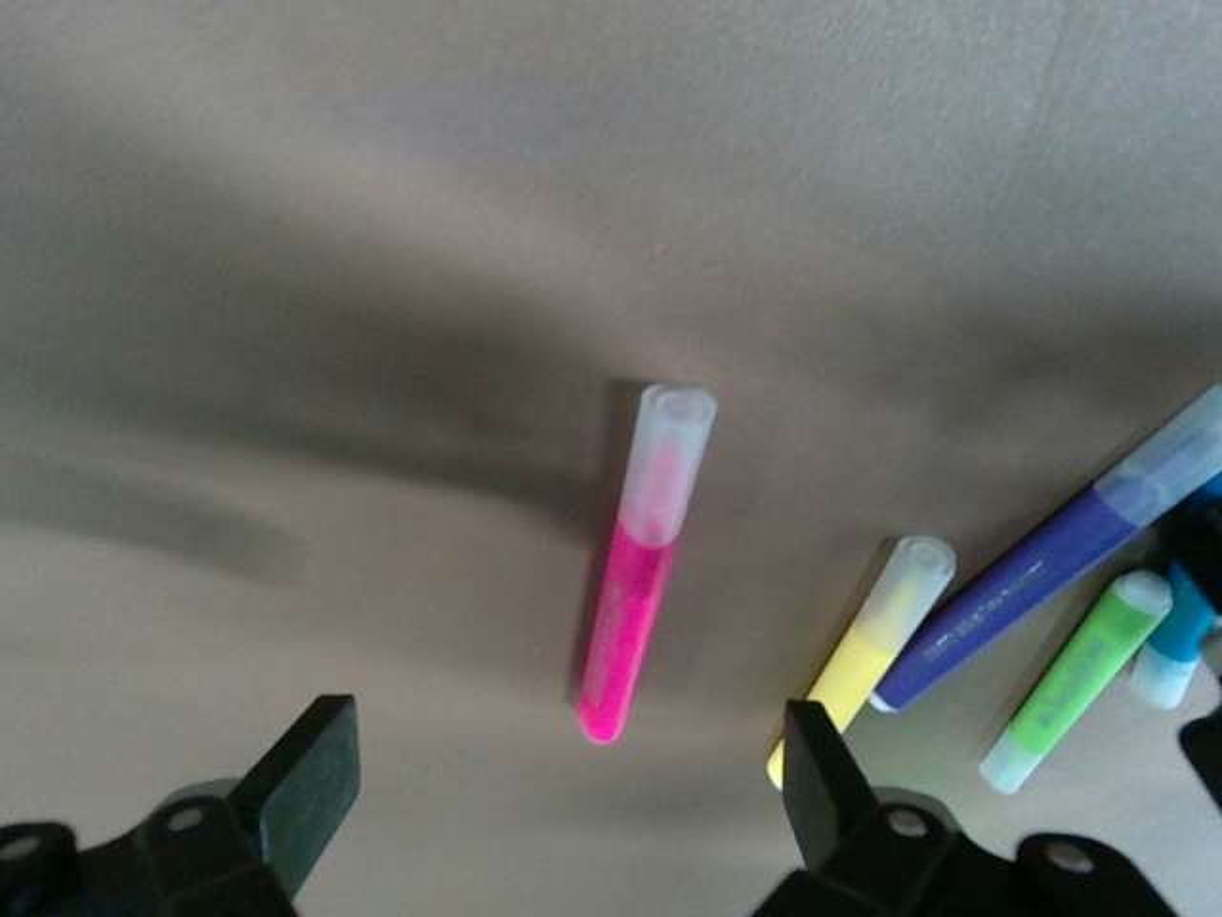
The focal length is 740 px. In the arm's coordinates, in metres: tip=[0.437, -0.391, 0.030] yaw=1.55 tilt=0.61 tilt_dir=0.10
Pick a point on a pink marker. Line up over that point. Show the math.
Pink marker: at (634, 579)
Where the gripper would land: (562, 606)
Error right in the image ≈ 0.019 m
Error up in the image ≈ 0.021 m
Image right, in the arm's axes = (cos(yaw), sin(yaw)) = (cos(1.55), sin(1.55)) = (0.021, 1.000)
Image up, in the arm's axes = (-sin(yaw), cos(yaw)) = (-1.000, 0.021)
Move = error right * image right + error up * image up = 0.019 * (0.021, 1.000) + 0.021 * (-1.000, 0.021) = (-0.021, 0.019) m
Target = tip + move = (0.437, -0.391) + (-0.021, 0.019) = (0.416, -0.372) m
Length of the move = sqrt((-0.021)^2 + 0.019^2) = 0.028 m
Lined up to begin with (within 0.02 m)? 0.028 >= 0.02, so no
